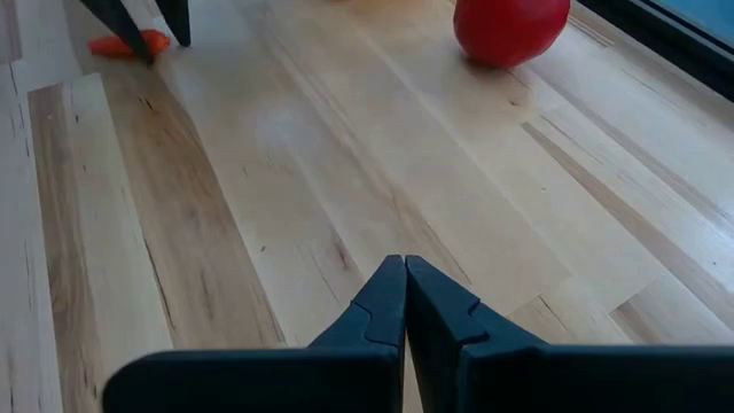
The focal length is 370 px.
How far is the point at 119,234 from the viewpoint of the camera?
18.9 cm

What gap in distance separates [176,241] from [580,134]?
0.241 metres

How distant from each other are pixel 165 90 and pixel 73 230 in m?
0.107

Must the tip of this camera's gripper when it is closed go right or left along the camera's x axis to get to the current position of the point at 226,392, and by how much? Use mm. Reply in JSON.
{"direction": "left", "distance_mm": 24}

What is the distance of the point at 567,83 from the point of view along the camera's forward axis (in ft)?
0.838

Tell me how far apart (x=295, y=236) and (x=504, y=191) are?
0.116 meters

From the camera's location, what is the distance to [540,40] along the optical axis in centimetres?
22.9

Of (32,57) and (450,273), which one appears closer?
(450,273)

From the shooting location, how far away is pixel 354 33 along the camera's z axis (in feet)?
0.923

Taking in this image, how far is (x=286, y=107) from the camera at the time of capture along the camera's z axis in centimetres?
23.9

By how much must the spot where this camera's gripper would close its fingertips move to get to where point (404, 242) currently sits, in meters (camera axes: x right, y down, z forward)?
(0.005, -0.001, 0.080)

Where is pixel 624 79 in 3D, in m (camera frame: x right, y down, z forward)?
(0.175, -0.090, 0.258)

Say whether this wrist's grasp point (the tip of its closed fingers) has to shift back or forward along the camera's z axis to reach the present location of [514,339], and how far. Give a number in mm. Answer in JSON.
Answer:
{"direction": "back", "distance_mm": 49}

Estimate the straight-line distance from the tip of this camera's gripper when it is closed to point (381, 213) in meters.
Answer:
0.090

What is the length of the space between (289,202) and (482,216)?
10.3 centimetres

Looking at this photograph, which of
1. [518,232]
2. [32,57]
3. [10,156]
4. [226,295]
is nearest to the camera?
[226,295]

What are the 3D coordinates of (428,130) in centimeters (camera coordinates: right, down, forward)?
(3.3, -4.8, 23.0)

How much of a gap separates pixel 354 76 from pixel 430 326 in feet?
0.706

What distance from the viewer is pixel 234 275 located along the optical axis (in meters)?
0.178

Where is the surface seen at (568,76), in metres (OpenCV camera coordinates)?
(0.136, -0.092, 0.259)

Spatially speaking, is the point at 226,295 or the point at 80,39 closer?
the point at 226,295

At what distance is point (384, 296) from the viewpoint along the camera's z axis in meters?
0.077

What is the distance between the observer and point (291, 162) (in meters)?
0.215

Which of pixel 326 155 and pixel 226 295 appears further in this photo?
pixel 326 155

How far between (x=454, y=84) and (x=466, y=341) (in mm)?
224

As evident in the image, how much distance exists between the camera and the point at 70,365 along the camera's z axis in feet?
0.511

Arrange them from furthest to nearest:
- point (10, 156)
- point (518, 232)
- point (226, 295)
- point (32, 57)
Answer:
point (32, 57) > point (10, 156) > point (518, 232) > point (226, 295)
